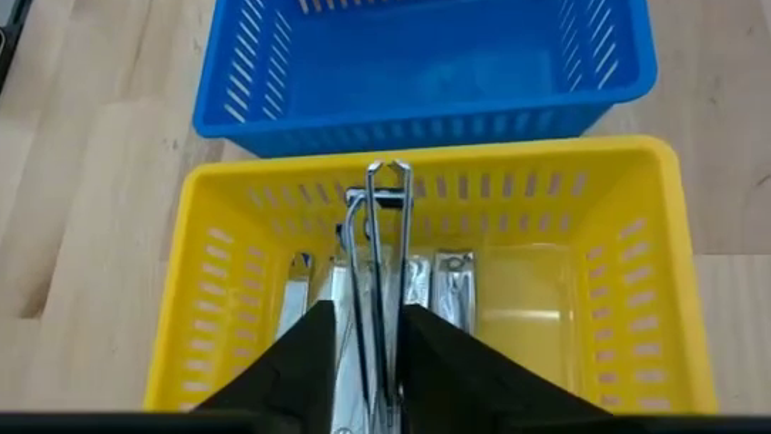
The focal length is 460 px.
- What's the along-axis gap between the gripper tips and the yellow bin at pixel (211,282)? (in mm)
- roughly 59 mm
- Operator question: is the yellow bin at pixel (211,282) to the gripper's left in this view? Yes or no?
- yes
